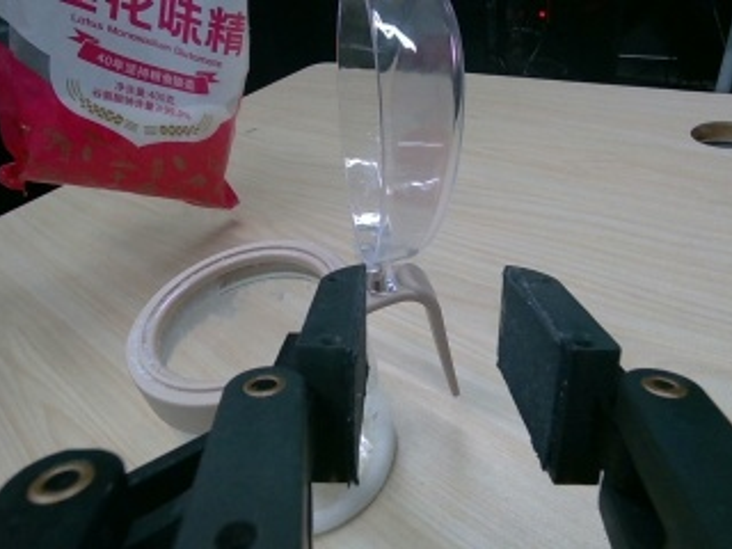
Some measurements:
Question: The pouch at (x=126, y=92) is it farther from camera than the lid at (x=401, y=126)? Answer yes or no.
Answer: Yes

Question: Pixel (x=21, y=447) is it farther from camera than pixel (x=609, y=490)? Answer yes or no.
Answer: Yes

